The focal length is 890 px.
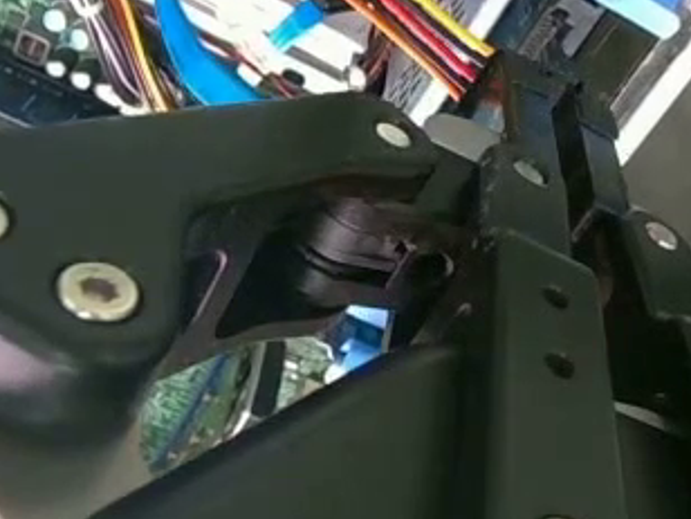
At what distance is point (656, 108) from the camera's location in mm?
174

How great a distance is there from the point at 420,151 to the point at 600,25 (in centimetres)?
7.3

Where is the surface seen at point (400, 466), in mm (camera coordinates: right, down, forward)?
(5, 17, 77)

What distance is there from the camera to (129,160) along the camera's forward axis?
0.296 ft

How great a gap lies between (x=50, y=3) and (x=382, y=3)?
7.89 inches

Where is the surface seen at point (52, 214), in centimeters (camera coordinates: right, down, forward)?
(-2.5, -0.4, 8.1)

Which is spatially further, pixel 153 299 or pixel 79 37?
pixel 79 37

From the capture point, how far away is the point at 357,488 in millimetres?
74

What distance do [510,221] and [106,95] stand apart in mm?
250

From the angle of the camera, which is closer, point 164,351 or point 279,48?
point 164,351

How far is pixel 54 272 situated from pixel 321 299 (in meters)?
0.05

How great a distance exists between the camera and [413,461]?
0.257 feet

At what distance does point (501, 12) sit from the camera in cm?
17.3

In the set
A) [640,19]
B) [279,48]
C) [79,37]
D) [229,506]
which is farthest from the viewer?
[79,37]

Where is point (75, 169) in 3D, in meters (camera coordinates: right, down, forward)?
(-0.025, -0.008, 0.086)

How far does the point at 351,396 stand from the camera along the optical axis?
0.08 metres

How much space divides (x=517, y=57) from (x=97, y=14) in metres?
0.15

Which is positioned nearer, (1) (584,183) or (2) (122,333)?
(2) (122,333)

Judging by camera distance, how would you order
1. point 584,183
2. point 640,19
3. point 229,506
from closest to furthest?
point 229,506, point 584,183, point 640,19

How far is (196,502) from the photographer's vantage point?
6.9 cm

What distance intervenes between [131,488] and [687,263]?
81 mm

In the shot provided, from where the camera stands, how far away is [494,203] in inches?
4.30

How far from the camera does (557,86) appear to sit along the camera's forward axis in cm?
15.2
